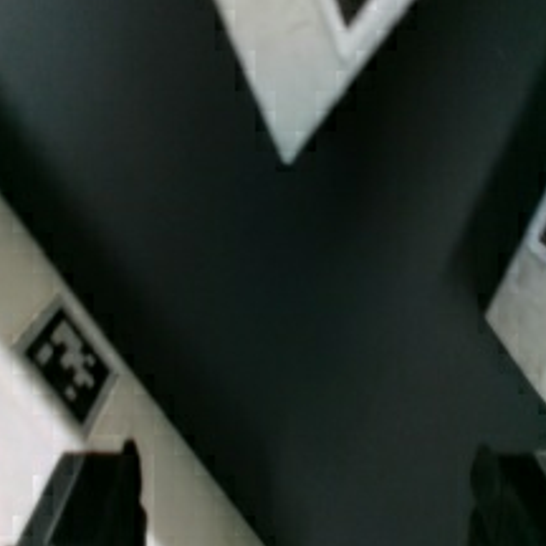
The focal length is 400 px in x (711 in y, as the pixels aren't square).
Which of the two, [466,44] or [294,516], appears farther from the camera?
[294,516]

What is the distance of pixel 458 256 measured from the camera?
0.440ft

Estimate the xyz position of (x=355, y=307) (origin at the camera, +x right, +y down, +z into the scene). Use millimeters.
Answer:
(29, 7, 138)

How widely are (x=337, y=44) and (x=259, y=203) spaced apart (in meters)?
0.043

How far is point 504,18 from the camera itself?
12.0cm

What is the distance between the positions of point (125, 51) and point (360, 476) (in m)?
0.115

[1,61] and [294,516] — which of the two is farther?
[294,516]

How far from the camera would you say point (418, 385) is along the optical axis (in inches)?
5.62

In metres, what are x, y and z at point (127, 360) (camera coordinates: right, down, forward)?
(-0.051, 0.017, 0.142)

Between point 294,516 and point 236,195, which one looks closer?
point 236,195

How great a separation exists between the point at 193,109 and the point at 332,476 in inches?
3.50

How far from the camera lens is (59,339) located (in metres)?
0.125

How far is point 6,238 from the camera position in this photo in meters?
0.126

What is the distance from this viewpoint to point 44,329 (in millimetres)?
123

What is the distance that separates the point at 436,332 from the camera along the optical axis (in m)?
0.139

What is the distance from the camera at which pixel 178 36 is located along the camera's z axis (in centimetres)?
12.3

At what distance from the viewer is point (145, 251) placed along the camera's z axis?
135 mm

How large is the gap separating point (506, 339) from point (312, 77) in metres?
0.086

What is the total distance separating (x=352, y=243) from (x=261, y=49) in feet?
0.166

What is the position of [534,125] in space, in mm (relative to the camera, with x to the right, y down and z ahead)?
(84, -27, 126)

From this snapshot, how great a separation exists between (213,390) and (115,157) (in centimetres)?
5.5
